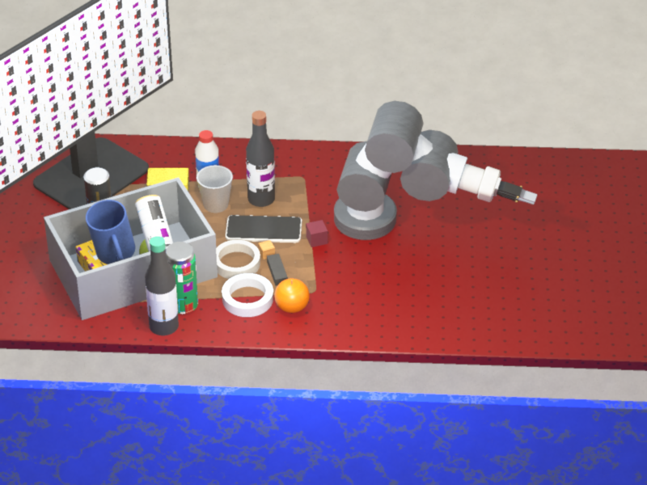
1. Please report the distance between the lens and the cup at column 214, row 187.
1. 8.42 meters
2. 17.86 meters
3. 3.97 meters
4. 1.87 meters
3
2. In the actual world, the surface at column 55, row 293 is how far from the block at column 276, row 268?
1. 0.92 meters
2. 1.83 meters
3. 0.46 meters
3
3. distance from camera to the block at column 276, row 268?
1. 1.85 meters
2. 3.87 meters
2
4. The jar at column 183, row 275 — depth?
1. 7.79 meters
2. 3.72 meters
2
5. Guess how far the surface at column 55, row 293 is from the lens.
1. 2.37 meters
2. 3.84 meters
3. 1.46 meters
2
6. distance from camera to the surface at column 224, row 209?
1. 4.03 meters
2. 2.73 meters
3. 8.81 meters
4. 5.96 meters
1
7. Determine whether the surface at column 25, row 452 is positioned farther from the camera than the surface at column 346, row 134.
1. Yes
2. No
2
8. How far away from the viewer does the surface at column 151, row 249 sit?
1. 3.62 meters
2. 1.78 meters
1
